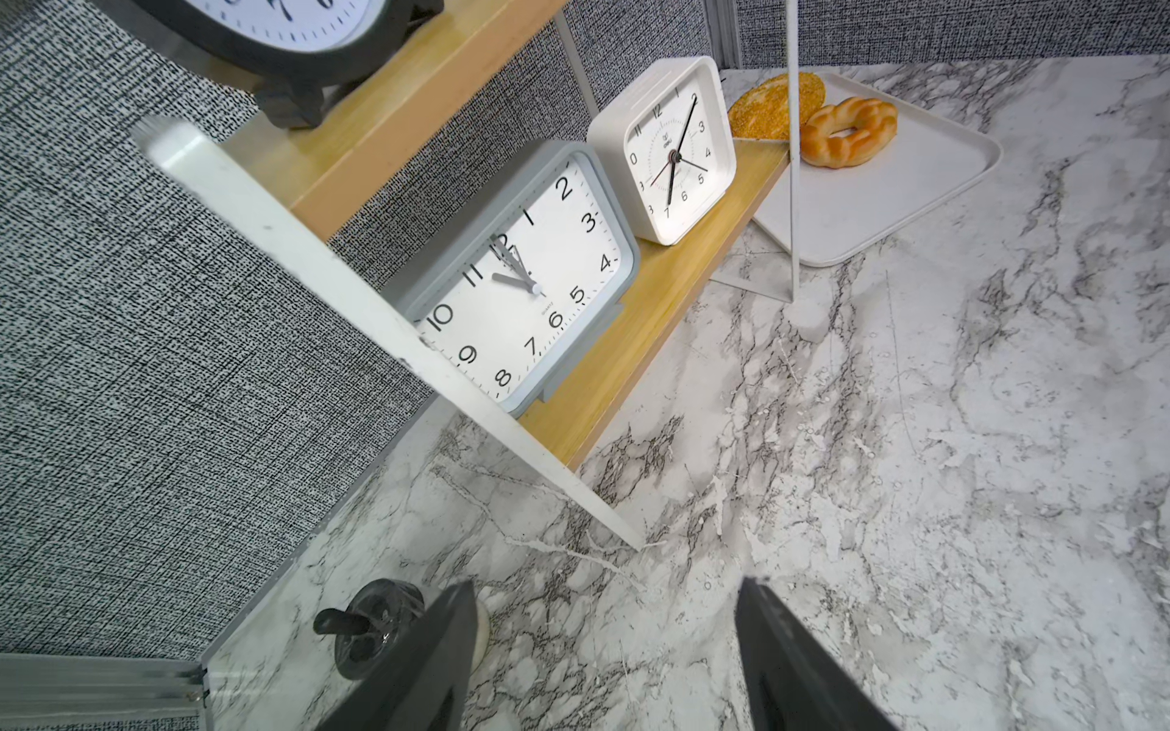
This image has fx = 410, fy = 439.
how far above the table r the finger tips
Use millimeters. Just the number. 261
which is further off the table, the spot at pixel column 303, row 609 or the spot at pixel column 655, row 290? spot at pixel column 655, row 290
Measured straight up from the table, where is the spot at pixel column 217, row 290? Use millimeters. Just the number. 226
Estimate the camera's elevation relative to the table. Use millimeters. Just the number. 360
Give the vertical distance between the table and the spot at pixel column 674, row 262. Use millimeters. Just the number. 158
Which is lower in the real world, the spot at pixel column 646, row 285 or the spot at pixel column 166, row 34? spot at pixel column 646, row 285
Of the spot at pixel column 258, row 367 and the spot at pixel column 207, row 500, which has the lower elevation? spot at pixel column 207, row 500
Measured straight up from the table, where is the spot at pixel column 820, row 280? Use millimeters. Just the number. 0
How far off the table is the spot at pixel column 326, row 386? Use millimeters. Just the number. 83
